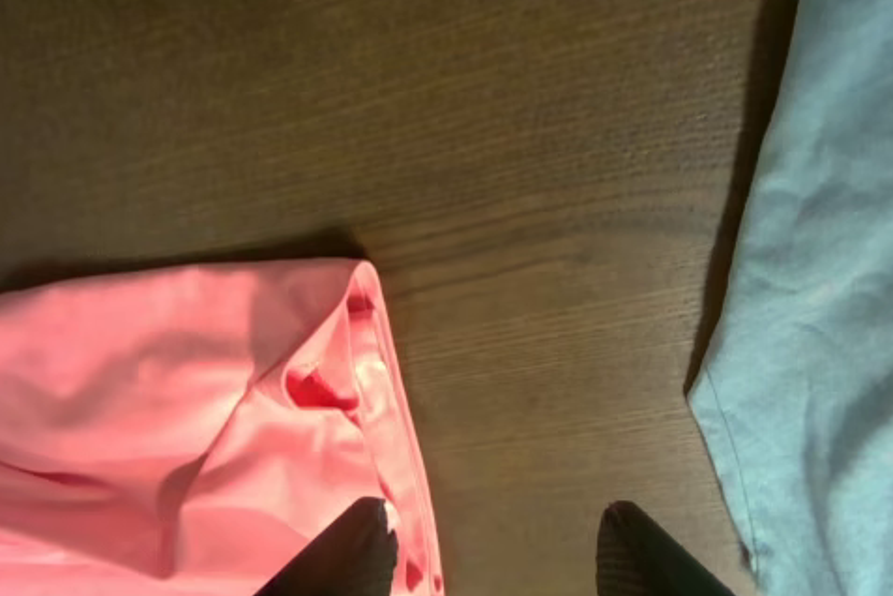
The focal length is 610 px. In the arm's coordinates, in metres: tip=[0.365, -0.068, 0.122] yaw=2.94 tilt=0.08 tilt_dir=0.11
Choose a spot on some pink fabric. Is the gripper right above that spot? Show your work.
Pink fabric: at (154, 418)
Spot straight below the gripper: (525, 244)
Gap right in the image ~ -0.142 m
Gap up in the image ~ -0.070 m
Image right, in the arm's axes = (cos(yaw), sin(yaw)) = (cos(2.94), sin(2.94)) = (-0.980, 0.200)
Image up, in the arm's axes = (-sin(yaw), cos(yaw)) = (-0.200, -0.980)
Move = gap right * image right + gap up * image up = -0.142 * (-0.980, 0.200) + (-0.070) * (-0.200, -0.980) = (0.153, 0.040) m
Goal = tip + move = (0.365, -0.068) + (0.153, 0.040) = (0.518, -0.028) m
Distance to move = sqrt(0.153**2 + 0.040**2) = 0.158 m
Lined up (within 0.02 m)? 0.158 >= 0.02, so no
